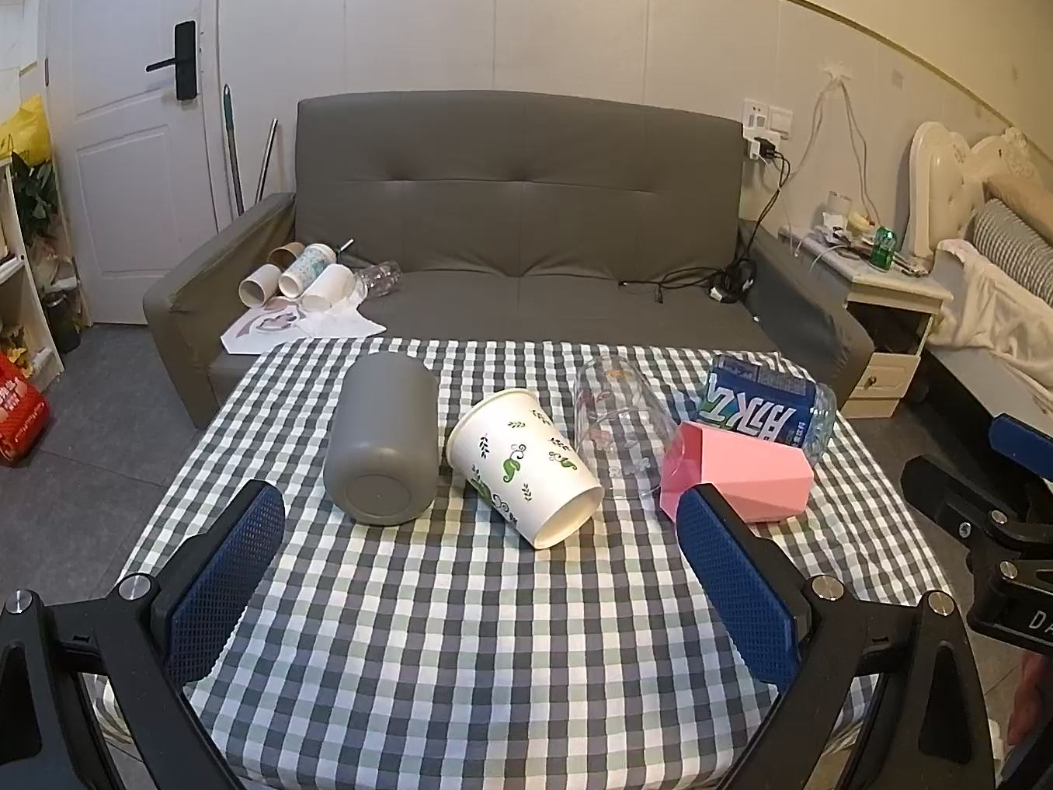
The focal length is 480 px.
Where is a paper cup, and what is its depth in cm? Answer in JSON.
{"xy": [523, 467], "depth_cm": 26.0}
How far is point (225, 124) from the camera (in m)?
1.045
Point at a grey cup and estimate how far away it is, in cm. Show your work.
Location: (384, 440)
Opposite edges: (328, 432), (439, 445)
Apparent size = sqrt((439 - 328)^2 + (445 - 432)^2) = 112 px
Physical size ≈ 6.7 cm
Depth = focal length * physical size / apparent size = 480 * 6.7 / 112 = 28.7 cm
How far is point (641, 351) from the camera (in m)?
0.468
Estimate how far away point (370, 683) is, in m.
0.192
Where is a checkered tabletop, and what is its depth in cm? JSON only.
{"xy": [465, 657], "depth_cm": 20.9}
